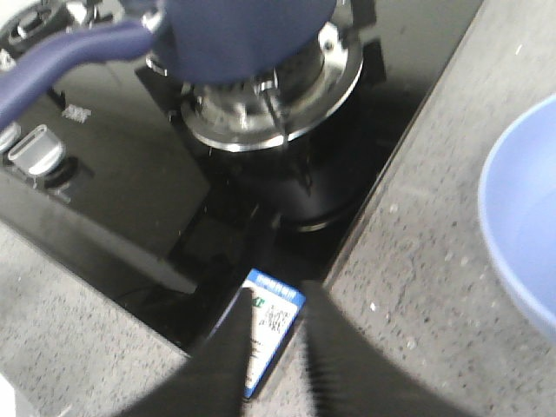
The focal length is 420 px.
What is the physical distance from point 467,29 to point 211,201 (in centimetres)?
26.5

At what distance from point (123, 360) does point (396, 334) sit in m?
0.180

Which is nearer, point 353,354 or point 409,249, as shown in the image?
point 353,354

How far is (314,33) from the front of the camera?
311 millimetres

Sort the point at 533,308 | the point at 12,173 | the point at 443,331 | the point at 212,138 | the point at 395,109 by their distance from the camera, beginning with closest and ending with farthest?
the point at 533,308
the point at 443,331
the point at 395,109
the point at 212,138
the point at 12,173

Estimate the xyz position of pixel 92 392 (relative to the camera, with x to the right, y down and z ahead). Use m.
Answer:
(-0.124, 0.127, 0.282)

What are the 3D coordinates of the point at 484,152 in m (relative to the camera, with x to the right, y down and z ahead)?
(0.139, -0.032, 0.294)

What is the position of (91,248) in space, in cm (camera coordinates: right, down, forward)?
(-15.8, 4.0, 35.6)

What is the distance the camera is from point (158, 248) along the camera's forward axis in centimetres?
33.2

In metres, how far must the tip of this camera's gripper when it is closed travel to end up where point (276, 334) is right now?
0.153

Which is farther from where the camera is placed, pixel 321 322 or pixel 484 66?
pixel 484 66

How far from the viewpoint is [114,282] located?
32.6 cm

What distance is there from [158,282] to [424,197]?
198mm

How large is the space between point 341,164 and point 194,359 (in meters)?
0.259

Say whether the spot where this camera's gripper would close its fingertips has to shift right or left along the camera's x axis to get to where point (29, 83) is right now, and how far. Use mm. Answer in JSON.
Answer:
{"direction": "left", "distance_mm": 133}

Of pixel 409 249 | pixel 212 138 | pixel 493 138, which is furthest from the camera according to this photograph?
pixel 212 138

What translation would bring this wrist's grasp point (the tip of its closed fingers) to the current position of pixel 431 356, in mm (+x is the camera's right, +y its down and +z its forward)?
(80, 53, 114)

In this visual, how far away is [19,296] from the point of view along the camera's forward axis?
35.5 centimetres

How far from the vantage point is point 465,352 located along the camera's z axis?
22.7 cm

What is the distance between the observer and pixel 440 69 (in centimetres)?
34.9

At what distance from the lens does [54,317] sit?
330 millimetres

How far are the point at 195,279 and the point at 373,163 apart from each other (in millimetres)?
155

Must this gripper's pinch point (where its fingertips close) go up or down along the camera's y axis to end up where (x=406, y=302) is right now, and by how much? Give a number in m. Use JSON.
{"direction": "down", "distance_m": 0.029}

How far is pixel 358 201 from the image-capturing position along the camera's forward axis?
300 millimetres

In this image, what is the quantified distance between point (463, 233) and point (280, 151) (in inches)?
6.13

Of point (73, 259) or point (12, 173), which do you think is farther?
point (12, 173)

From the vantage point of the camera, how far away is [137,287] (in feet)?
1.036
